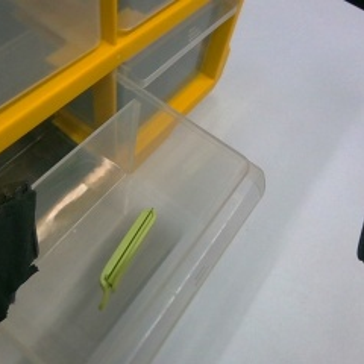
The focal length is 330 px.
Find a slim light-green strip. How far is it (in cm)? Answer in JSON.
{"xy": [129, 251], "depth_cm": 19.2}
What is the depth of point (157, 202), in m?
0.249
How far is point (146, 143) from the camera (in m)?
0.199
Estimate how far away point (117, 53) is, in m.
0.160
